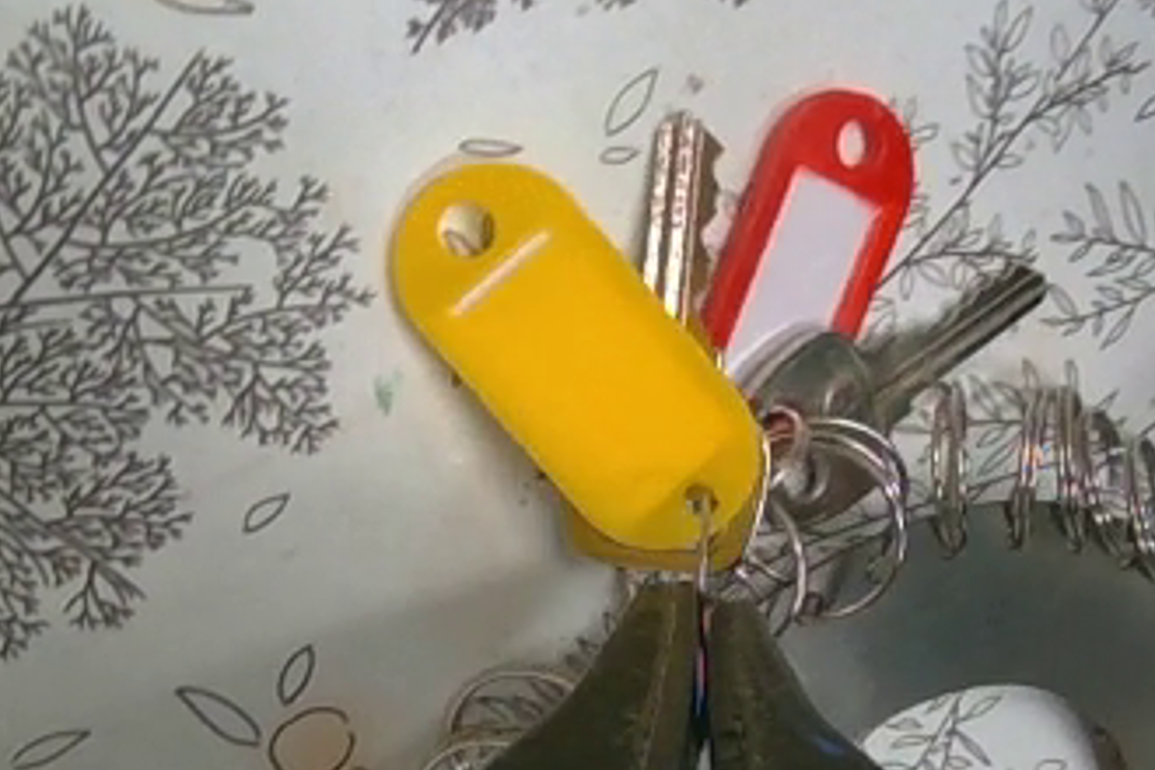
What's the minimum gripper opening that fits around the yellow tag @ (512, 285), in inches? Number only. 0.9
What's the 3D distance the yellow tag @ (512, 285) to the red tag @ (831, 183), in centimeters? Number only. 4.7
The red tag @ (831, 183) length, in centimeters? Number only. 3.2
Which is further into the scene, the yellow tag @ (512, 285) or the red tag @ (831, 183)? red tag
